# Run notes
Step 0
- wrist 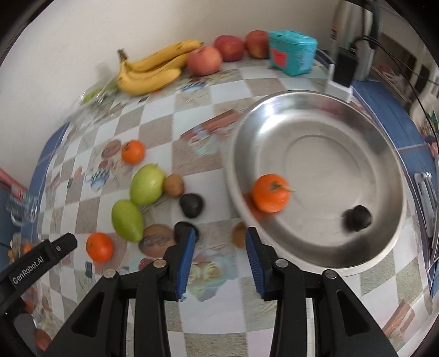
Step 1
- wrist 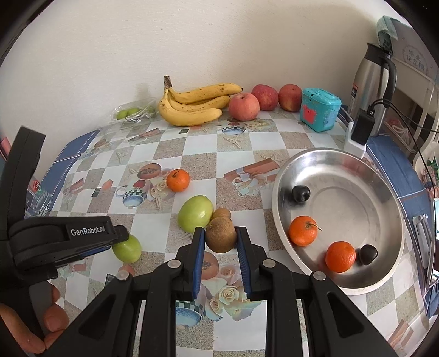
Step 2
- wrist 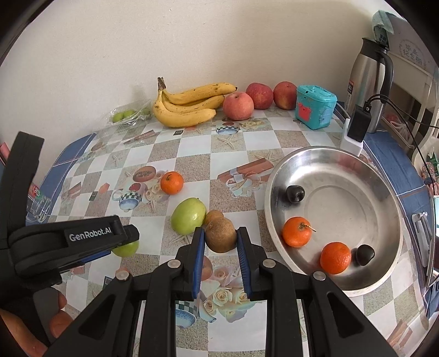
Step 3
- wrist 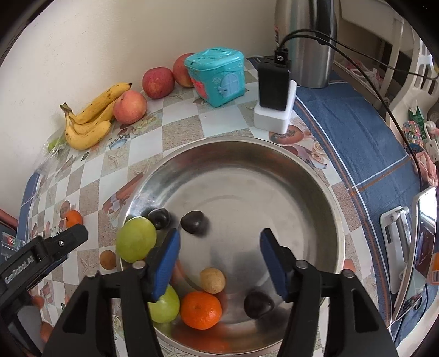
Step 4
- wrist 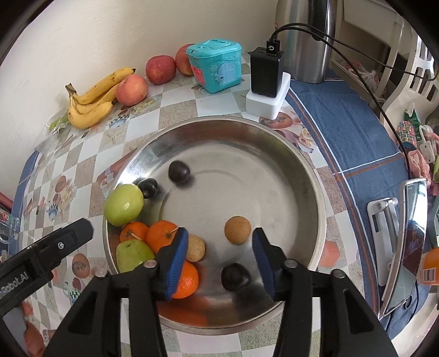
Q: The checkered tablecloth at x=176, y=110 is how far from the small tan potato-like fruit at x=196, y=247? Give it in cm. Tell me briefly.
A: 22.3 cm
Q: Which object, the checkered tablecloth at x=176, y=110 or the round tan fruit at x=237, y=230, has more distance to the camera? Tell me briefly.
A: The checkered tablecloth, it's more distant.
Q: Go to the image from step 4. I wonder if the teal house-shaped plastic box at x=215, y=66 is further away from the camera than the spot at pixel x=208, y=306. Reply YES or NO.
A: YES
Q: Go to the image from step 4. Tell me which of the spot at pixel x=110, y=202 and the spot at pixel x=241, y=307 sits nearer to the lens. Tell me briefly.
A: The spot at pixel x=241, y=307, it seems.
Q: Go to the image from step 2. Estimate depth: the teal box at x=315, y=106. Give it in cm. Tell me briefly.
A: That's 27.3 cm.
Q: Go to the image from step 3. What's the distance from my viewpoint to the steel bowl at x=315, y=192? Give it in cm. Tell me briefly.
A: I'd say 14.6 cm.
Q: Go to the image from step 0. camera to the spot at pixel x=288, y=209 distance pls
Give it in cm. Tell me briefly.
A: 16.1 cm from the camera.
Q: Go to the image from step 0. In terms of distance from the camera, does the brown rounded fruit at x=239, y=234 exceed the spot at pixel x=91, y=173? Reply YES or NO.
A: NO
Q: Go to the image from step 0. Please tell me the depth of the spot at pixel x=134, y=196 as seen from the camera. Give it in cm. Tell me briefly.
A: The spot at pixel x=134, y=196 sits about 17.0 cm away.
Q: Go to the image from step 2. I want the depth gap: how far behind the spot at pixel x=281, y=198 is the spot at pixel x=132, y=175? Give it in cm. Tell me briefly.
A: 8.3 cm farther.
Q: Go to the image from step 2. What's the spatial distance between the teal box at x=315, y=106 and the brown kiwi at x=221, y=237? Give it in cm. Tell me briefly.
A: My estimate is 32.7 cm.
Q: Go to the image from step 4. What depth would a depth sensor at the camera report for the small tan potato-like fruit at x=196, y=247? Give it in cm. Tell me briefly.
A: About 14.6 cm from the camera.
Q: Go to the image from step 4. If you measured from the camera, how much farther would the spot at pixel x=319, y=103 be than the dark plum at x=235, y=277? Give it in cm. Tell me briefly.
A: The spot at pixel x=319, y=103 is farther by 9.9 cm.
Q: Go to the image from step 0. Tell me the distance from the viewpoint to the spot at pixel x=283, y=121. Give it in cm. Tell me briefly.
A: Estimated at 20.2 cm.
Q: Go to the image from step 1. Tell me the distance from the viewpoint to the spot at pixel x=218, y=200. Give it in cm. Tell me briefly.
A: I'd estimate 24.1 cm.
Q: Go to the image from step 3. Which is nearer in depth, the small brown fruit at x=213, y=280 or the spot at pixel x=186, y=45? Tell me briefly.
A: The nearer one is the small brown fruit at x=213, y=280.
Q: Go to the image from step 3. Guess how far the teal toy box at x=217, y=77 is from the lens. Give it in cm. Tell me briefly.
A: It's about 20.5 cm away.
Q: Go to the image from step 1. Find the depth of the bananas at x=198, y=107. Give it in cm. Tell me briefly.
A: Roughly 38.2 cm from the viewpoint.
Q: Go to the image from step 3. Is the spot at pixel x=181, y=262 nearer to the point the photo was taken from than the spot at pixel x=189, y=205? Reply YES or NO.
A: YES
